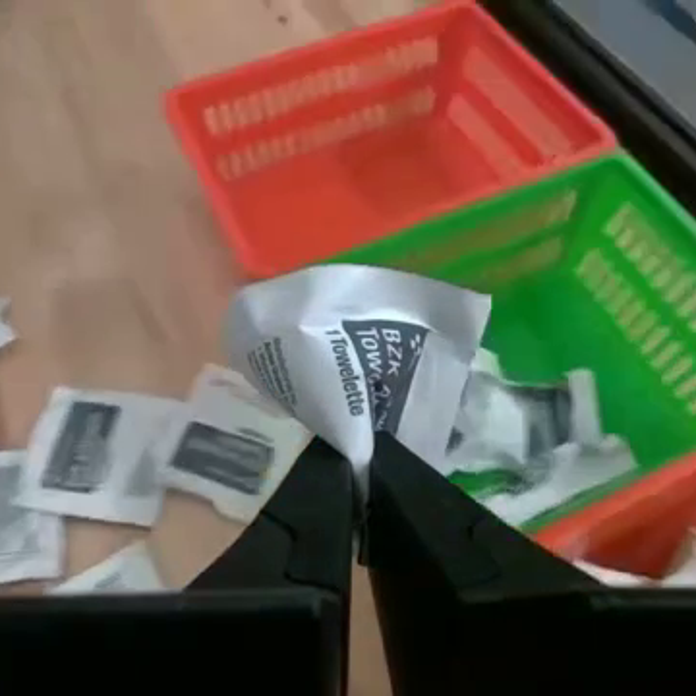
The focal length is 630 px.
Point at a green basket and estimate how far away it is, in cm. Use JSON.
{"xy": [627, 300], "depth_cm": 24.7}
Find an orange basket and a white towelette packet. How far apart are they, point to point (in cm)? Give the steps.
Orange basket: pixel (387, 124), depth ≈ 31.4 cm
White towelette packet: pixel (352, 337), depth ≈ 11.0 cm
Difference across the image ≈ 11.5 cm
Depth difference = 31.4 - 11.0 = 20.4 cm
Total distance = √(difference across the image² + depth difference²) = √(11.5² + 20.4²) = 23.4 cm
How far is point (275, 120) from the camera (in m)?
0.291
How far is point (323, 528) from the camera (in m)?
0.070
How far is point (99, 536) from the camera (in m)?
0.229
